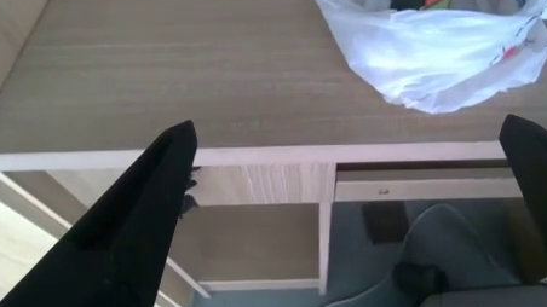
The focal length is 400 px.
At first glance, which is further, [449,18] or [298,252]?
[298,252]

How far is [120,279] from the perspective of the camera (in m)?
0.086

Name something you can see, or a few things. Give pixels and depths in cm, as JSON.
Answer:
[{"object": "bag", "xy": [437, 27], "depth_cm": 27.4}]

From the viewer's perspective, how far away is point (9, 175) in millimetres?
383

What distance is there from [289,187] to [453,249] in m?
0.653

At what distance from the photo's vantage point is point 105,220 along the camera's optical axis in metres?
0.091

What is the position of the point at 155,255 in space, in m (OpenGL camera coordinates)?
(-0.029, -0.026, -0.103)

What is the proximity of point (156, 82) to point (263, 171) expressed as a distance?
124 millimetres

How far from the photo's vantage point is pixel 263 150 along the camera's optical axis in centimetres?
32.3

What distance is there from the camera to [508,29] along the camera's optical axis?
0.275 metres

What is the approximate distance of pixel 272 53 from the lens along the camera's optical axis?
377 mm

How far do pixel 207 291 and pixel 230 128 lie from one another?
0.645 metres

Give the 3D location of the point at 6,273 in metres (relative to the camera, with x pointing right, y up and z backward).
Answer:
(-0.355, -0.161, -0.569)

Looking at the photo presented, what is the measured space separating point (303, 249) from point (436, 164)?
1.567 feet

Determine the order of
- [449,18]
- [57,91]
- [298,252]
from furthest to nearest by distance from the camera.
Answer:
[298,252] → [57,91] → [449,18]

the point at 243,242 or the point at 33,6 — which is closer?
the point at 33,6

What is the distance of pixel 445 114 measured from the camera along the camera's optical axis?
32.6 cm

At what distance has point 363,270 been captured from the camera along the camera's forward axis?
89.5cm
